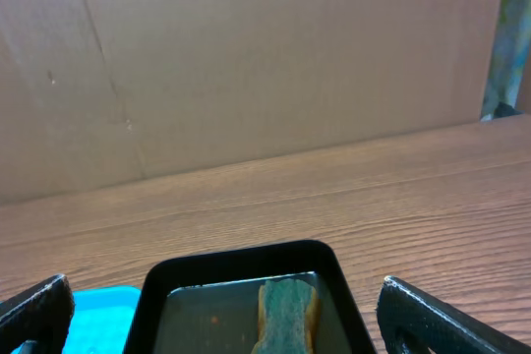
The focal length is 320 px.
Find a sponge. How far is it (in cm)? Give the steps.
Position in the image: (288, 296)
Edges: (258, 314), (317, 321)
Size in the image = sqrt((317 - 258)**2 + (321 - 314)**2) = 59 px
Physical size ~ 4.9 cm
Depth = focal length * physical size / size in the image = 320 * 4.9 / 59 = 26.6 cm
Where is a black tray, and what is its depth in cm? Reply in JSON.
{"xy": [197, 309], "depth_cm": 32.4}
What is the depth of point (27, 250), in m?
0.495
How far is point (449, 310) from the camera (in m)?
0.070
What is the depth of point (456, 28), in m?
0.538
